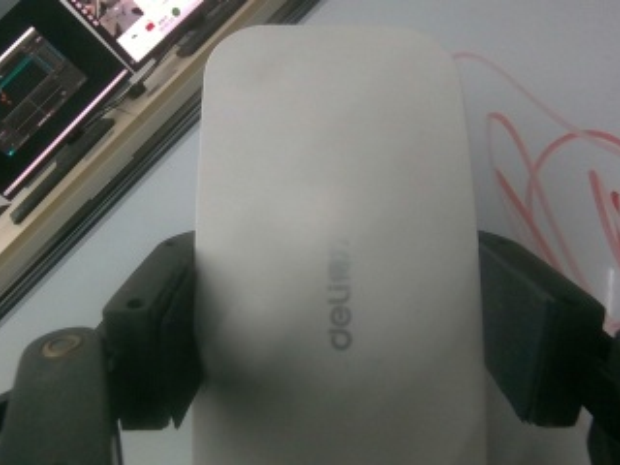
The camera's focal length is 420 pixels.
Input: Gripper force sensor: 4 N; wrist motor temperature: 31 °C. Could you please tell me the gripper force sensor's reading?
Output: The gripper force sensor reads 4 N.
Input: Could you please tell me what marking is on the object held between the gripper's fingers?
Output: It has the brand name "deli" printed on it in grey lettering.
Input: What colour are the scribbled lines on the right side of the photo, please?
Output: Red.
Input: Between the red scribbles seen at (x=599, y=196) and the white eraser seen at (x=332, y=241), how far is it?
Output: 8.6 cm
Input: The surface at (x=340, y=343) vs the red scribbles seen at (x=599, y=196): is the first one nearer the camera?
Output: yep
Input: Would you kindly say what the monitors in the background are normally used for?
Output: Displaying a computer's output.
